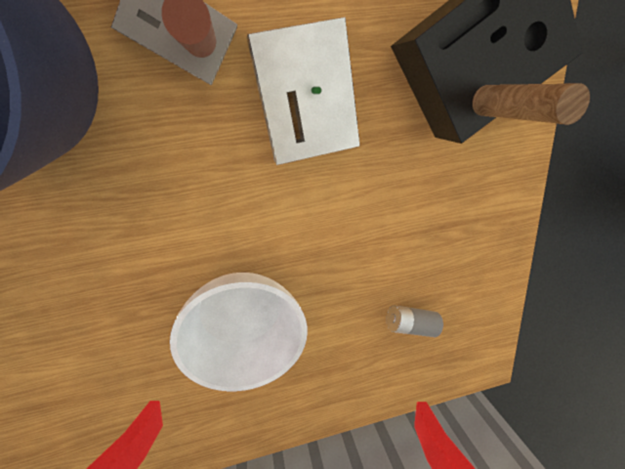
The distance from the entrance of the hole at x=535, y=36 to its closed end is 0.008 m.
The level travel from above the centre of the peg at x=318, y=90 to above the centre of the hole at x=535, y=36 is 0.154 m.
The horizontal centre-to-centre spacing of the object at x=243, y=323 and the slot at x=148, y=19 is 0.220 m.
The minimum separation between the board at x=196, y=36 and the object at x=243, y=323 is 0.133 m.
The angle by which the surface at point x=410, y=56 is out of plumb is 0 deg.
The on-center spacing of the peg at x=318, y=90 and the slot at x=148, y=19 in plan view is 0.106 m.
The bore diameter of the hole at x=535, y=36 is 0.018 m.
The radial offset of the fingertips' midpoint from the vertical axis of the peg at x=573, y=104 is 0.200 m.
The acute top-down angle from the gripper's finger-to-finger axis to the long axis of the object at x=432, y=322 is 18 deg.
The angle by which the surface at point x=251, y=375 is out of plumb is 10 deg.
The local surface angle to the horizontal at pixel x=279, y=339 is 66 deg.
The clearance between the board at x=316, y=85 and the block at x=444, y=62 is 0.037 m.
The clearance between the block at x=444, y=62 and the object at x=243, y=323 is 0.171 m.
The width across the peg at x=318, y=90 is 0.005 m.
